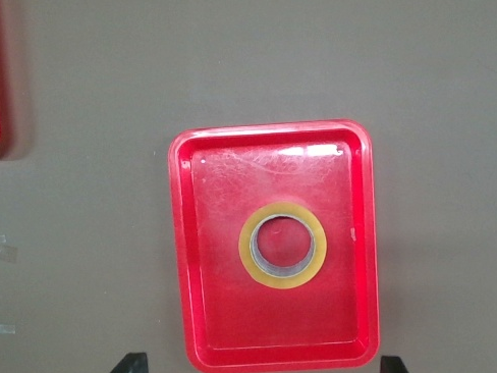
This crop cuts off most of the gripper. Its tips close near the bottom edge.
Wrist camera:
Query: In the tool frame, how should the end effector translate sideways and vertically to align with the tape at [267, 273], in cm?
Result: left 2.0, down 4.7
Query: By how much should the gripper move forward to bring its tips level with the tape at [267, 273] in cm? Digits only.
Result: 34.4
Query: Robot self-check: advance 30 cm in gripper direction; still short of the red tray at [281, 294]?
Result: yes
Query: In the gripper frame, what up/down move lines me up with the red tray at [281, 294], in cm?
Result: down 8.8
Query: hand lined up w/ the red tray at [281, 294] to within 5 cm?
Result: no
